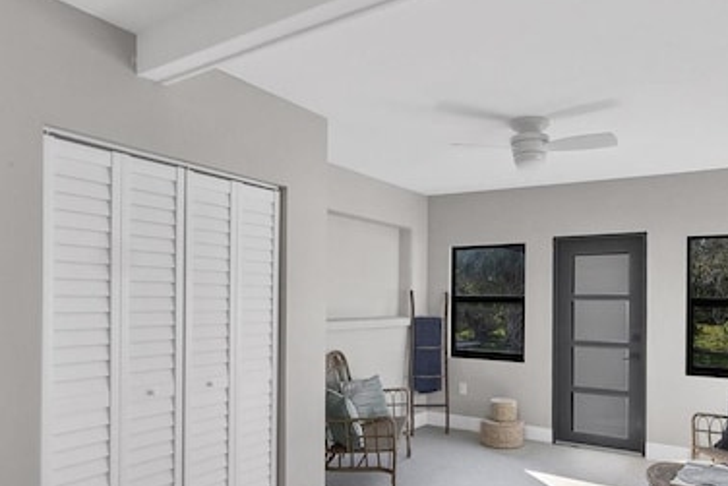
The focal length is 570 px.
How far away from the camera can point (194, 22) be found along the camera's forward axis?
8.23 feet

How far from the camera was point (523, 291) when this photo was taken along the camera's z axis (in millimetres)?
5552

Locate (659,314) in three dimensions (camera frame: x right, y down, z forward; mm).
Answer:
(2617, 631, 4712)

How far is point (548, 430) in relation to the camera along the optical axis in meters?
5.24

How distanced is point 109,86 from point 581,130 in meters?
2.76

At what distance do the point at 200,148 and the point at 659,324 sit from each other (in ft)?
13.1

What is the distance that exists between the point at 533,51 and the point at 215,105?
5.28 feet

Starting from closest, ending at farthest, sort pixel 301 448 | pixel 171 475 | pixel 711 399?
pixel 171 475
pixel 301 448
pixel 711 399

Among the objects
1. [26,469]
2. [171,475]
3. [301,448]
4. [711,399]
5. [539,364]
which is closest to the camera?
[26,469]

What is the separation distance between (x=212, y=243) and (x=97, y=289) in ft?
2.07

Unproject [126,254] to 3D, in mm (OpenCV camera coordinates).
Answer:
(-1042, 64, 2698)

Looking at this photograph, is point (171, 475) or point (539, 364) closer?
point (171, 475)

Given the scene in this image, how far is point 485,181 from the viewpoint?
532 cm

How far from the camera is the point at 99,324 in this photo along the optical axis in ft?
8.46

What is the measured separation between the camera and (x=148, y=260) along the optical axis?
278 cm

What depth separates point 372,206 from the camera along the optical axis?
5.38m

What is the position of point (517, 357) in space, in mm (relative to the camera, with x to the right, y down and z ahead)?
(1576, 1164, 5548)

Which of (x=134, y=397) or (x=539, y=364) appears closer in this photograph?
(x=134, y=397)

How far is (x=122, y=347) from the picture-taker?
2.65 m

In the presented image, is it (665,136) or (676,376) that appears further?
(676,376)

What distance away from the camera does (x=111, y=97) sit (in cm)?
267

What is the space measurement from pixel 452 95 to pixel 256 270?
1.47 meters

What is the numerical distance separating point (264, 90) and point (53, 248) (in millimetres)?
1426
